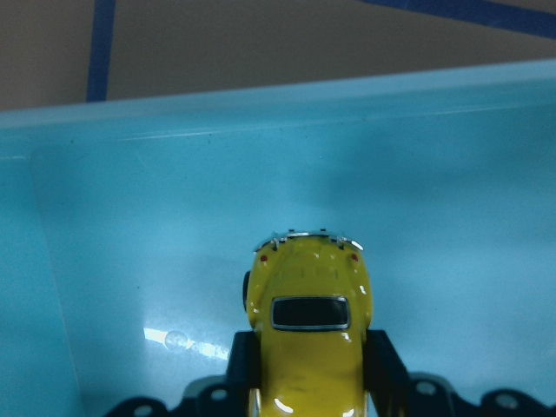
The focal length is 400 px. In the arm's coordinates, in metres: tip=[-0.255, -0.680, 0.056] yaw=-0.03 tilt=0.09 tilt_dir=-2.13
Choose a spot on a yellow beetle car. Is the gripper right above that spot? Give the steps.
Yellow beetle car: pixel (307, 339)
Spot straight below the gripper: (309, 355)
Offset right in the picture ≈ -0.001 m
Offset up in the picture ≈ 0.018 m
Picture right, in the arm's axes = (cos(yaw), sin(yaw)) = (cos(-0.03), sin(-0.03)) = (1.000, -0.030)
Picture up, in the arm's axes = (-sin(yaw), cos(yaw)) = (0.030, 1.000)
Move = offset right × picture right + offset up × picture up = -0.001 × (1.000, -0.030) + 0.018 × (0.030, 1.000) = (0.000, 0.018) m
Target = tip + move = (-0.255, -0.680) + (0.000, 0.018) = (-0.255, -0.662) m
Distance to move = √(0.000² + 0.018²) = 0.018 m
Lined up (within 0.02 m)? 0.018 < 0.02, so yes
